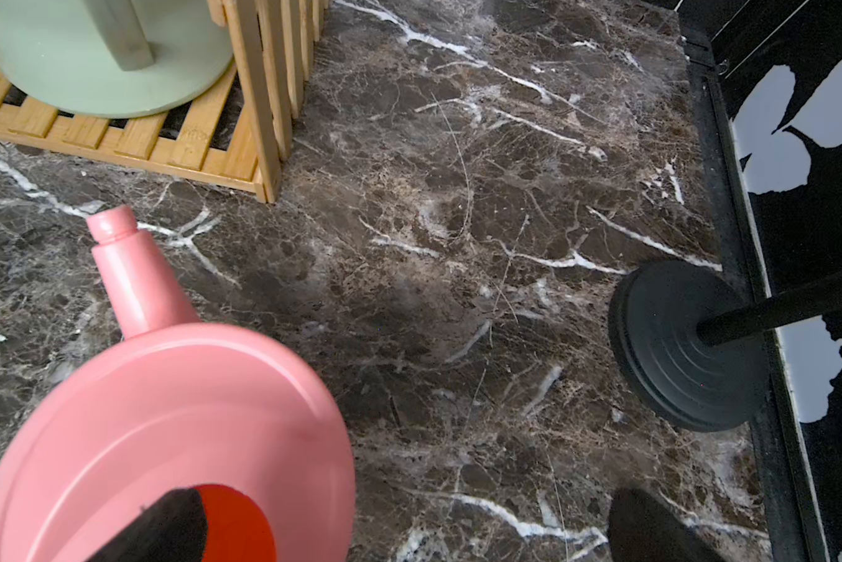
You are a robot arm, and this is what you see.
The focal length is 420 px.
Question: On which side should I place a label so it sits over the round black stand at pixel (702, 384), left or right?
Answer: right

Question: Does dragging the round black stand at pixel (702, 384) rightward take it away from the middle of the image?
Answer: yes

